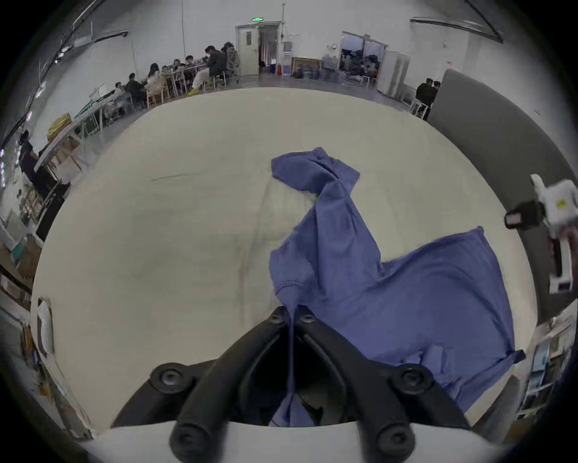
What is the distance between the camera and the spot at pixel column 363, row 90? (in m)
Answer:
3.888
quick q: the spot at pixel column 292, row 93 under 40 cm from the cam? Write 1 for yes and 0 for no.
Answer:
0
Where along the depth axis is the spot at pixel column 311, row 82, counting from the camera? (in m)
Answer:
3.718
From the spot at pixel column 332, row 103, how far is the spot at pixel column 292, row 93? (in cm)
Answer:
22.2
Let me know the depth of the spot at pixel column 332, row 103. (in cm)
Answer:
61.8
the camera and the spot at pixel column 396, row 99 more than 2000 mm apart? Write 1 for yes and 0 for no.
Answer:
1
